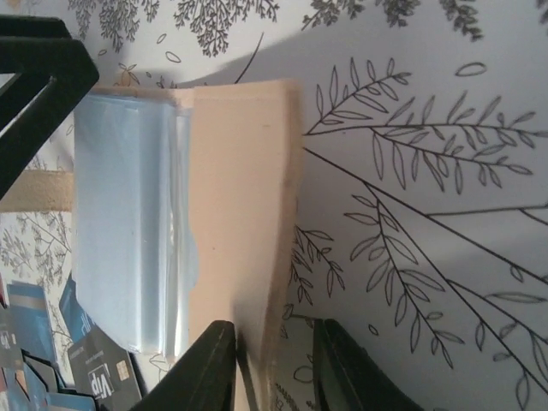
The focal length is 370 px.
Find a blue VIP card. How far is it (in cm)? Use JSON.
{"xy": [26, 299], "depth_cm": 27.7}
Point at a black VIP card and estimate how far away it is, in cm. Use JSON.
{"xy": [105, 378], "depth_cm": 19.3}
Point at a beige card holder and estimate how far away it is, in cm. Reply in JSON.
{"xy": [247, 149], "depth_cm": 10.0}
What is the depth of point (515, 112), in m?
0.063
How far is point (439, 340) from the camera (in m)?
0.077
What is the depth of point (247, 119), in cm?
9.9
